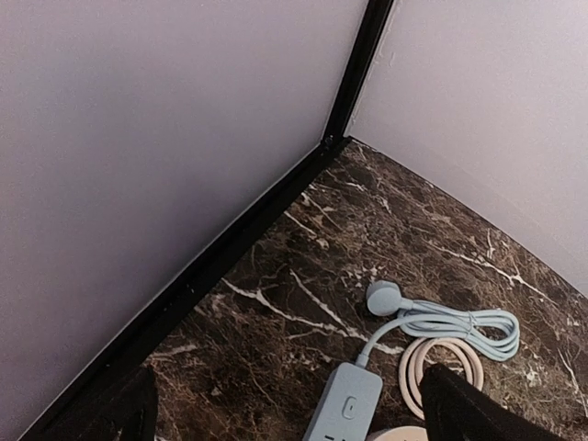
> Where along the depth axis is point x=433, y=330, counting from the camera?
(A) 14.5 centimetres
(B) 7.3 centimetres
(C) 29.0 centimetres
(C)
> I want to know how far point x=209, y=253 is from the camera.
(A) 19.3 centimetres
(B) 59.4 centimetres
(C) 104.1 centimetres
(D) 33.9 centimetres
(D)
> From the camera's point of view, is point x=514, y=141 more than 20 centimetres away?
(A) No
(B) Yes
(B)
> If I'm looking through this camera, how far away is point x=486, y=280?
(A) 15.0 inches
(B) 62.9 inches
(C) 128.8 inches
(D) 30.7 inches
(A)
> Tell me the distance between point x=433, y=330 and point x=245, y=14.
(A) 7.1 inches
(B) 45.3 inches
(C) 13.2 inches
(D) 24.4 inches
(C)
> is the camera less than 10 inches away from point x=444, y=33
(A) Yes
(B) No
(B)
